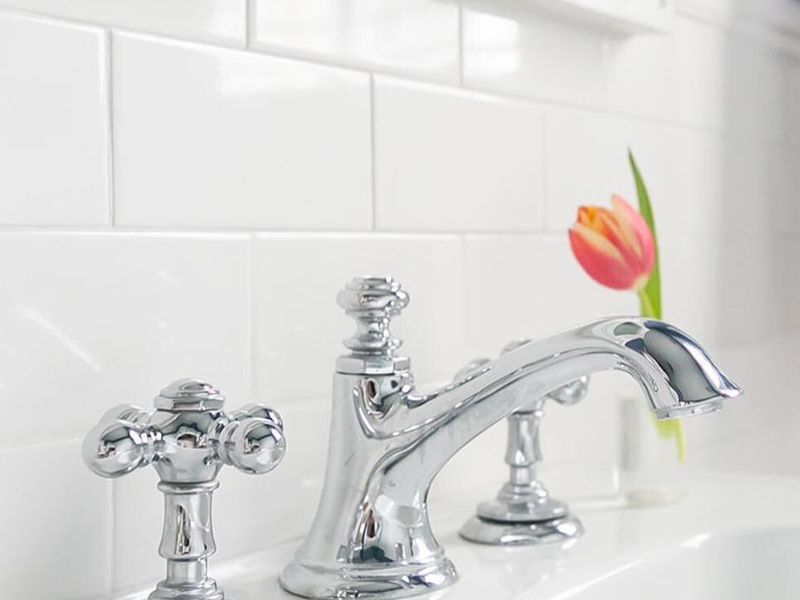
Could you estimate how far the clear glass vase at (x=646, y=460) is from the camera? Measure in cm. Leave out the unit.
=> 107
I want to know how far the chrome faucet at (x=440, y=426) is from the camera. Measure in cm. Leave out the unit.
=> 89
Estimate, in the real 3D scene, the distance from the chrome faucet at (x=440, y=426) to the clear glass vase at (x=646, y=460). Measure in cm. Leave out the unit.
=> 20
